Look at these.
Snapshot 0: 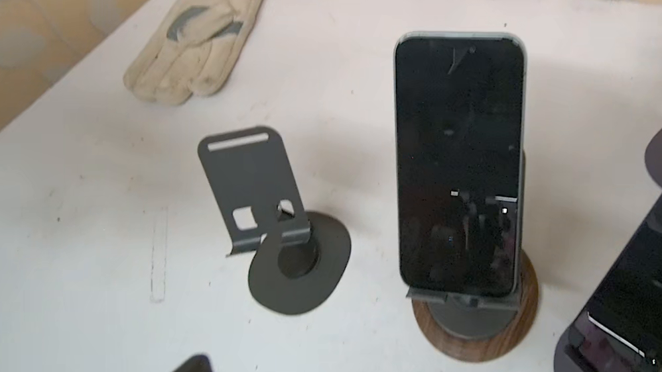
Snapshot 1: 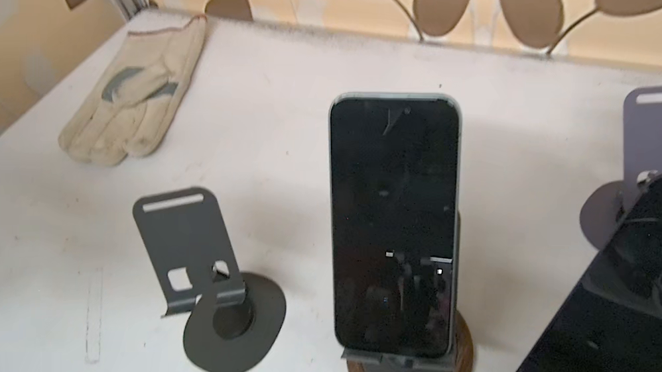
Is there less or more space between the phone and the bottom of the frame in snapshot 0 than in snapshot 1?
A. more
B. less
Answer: A. more
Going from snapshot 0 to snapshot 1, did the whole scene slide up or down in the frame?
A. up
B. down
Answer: B. down
